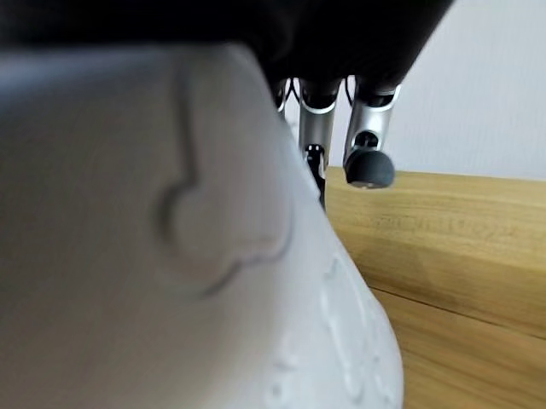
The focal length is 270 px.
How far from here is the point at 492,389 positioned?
11.4 centimetres

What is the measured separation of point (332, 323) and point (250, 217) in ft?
0.110

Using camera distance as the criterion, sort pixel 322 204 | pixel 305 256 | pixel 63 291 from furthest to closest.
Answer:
pixel 322 204 > pixel 305 256 > pixel 63 291

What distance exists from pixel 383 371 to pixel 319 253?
47 millimetres

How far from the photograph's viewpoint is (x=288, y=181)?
0.255 ft

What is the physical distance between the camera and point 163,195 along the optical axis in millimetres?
56

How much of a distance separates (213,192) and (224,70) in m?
0.027

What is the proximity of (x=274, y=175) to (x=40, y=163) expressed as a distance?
0.166 feet

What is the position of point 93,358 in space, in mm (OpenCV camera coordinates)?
(-28, 23, 45)

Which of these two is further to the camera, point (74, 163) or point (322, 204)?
point (322, 204)

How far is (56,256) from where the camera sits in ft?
0.159

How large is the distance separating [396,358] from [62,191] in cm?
12.3

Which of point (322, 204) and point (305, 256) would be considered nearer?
point (305, 256)

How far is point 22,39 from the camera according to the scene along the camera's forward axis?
1.96 inches

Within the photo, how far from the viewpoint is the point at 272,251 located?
67 millimetres

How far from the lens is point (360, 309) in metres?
0.081

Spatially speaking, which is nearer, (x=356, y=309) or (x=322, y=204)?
(x=356, y=309)

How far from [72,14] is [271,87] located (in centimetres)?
4.8

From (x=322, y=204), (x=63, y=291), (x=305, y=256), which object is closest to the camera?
(x=63, y=291)

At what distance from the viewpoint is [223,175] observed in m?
0.062

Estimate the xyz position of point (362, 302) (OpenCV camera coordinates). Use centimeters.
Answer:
(3.2, 2.7, 8.5)

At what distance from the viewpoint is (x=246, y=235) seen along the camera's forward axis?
64mm

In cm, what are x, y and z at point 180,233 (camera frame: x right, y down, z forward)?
(-1.7, 0.3, 5.6)
